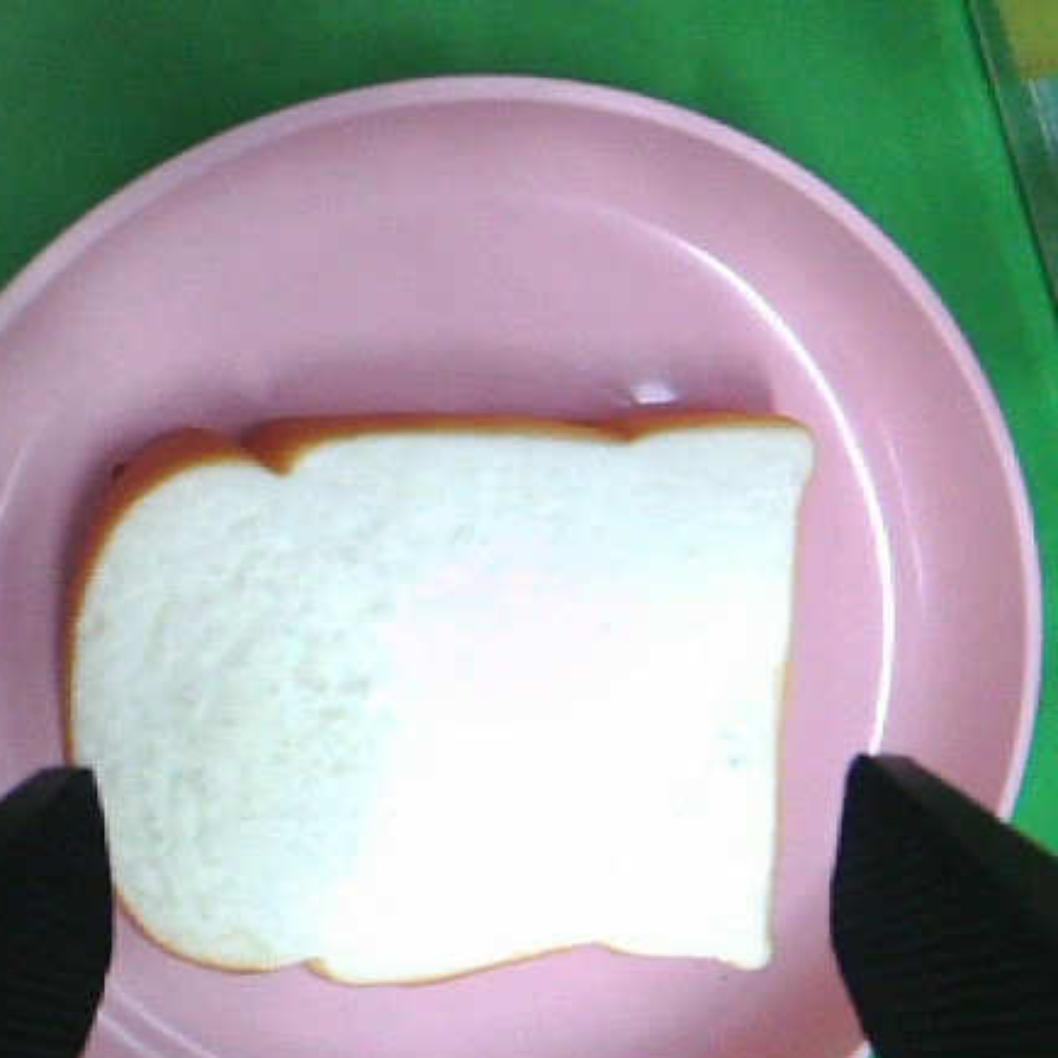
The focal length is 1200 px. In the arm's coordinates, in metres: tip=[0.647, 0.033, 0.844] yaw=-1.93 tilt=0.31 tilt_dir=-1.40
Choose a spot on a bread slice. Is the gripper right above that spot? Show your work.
Bread slice: at (429, 682)
Spot straight below the gripper: (324, 619)
Error right in the picture ≈ 0.018 m
Error up in the picture ≈ -0.011 m
Picture right, in the arm's axes = (cos(yaw), sin(yaw)) = (cos(-1.93), sin(-1.93)) = (-0.352, -0.936)
Picture up, in the arm's axes = (-sin(yaw), cos(yaw)) = (0.936, -0.352)
Move = error right × picture right + error up × picture up = 0.018 × (-0.352, -0.936) + (-0.011) × (0.936, -0.352) = (-0.017, -0.013) m
New position = tip + move = (0.647, 0.033) + (-0.017, -0.013) = (0.630, 0.020) m
Length of the move = √((-0.017)² + (-0.013)²) = 0.021 m
Lined up (within 0.02 m)? 0.021 ≥ 0.02, so no
